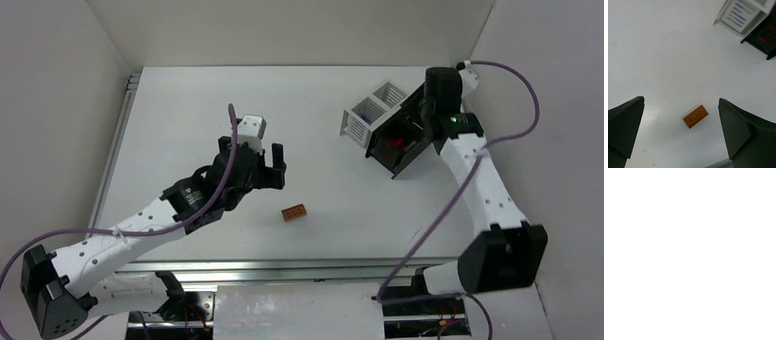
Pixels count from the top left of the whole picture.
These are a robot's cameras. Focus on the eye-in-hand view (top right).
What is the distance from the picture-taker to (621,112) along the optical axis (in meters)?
0.098

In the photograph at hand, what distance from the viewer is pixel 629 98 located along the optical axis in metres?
0.344

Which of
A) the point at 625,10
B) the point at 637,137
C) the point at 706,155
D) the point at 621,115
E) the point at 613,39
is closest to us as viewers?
the point at 621,115

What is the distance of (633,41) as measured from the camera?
1.265ft

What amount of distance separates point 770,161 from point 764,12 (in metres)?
0.368

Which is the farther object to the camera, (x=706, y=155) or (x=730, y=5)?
(x=730, y=5)

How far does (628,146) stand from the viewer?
11.0 centimetres

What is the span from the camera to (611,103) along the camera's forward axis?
33.2 cm

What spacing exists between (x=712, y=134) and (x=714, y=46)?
0.862 ft

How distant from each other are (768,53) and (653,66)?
366mm

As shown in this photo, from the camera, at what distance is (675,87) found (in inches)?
14.79

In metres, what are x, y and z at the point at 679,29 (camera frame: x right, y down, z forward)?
(-0.040, -0.170, 0.425)

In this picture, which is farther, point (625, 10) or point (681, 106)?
point (625, 10)

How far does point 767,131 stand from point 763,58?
45.7cm

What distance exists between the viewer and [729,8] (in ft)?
1.261

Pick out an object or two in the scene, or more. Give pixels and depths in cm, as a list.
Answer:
- small orange-brown plastic brick (696, 116): 36.2 cm

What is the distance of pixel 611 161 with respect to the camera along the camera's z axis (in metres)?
0.085

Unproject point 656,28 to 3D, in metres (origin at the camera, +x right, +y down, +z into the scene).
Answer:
(-0.106, -0.166, 0.411)
